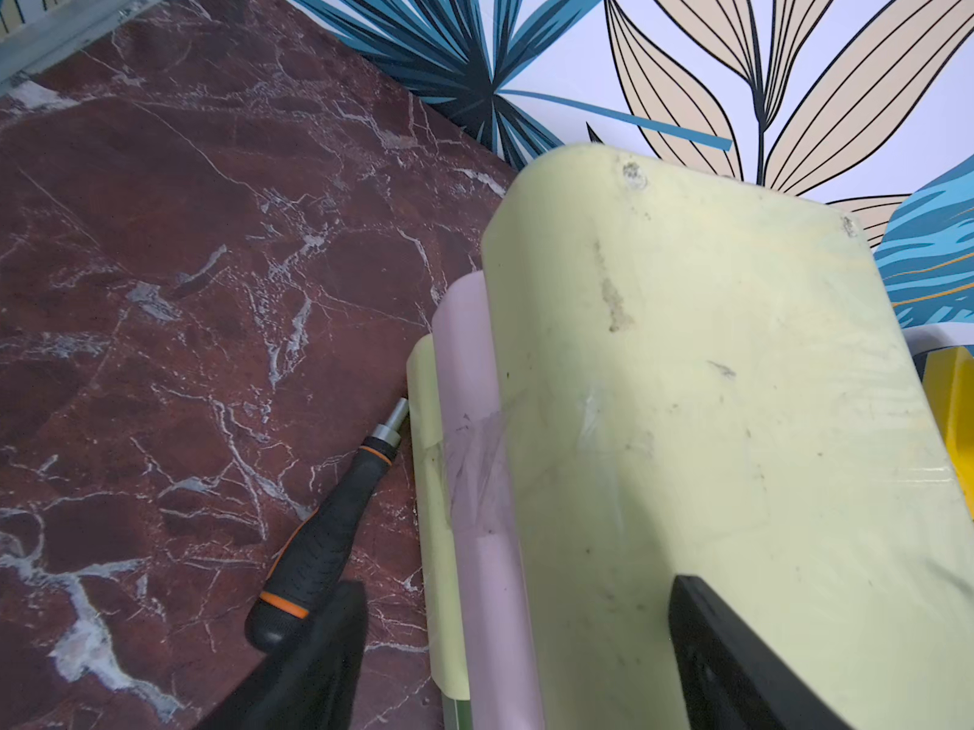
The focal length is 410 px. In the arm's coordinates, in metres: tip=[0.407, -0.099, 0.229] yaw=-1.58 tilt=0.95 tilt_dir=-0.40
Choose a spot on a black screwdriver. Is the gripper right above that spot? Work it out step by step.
Black screwdriver: pixel (332, 530)
Where the gripper would land: (363, 560)
Error right in the image: about -0.024 m
Error up in the image: about 0.017 m
Image right, in the arm's axes = (cos(yaw), sin(yaw)) = (cos(-1.58), sin(-1.58)) = (-0.009, -1.000)
Image up, in the arm's axes = (-sin(yaw), cos(yaw)) = (1.000, -0.009)
Move = error right * image right + error up * image up = -0.024 * (-0.009, -1.000) + 0.017 * (1.000, -0.009) = (0.017, 0.024) m
Target = tip + move = (0.407, -0.099) + (0.017, 0.024) = (0.424, -0.075) m
Distance to move = sqrt(0.017^2 + 0.024^2) = 0.029 m
Lined up (within 0.02 m)? 0.029 >= 0.02, so no
